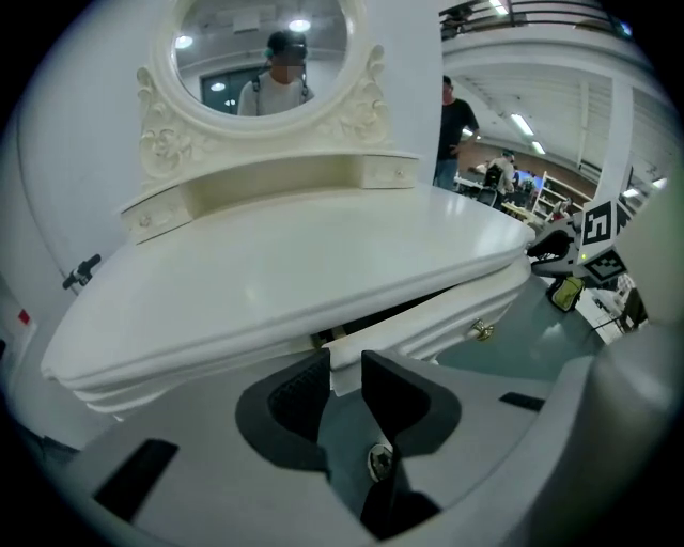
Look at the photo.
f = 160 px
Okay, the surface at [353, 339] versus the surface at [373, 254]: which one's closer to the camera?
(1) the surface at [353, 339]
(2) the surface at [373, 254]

1

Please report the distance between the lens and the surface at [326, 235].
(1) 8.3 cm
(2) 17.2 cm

2

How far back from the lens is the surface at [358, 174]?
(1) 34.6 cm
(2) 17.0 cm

1

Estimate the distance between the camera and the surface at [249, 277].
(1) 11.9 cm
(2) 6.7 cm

1

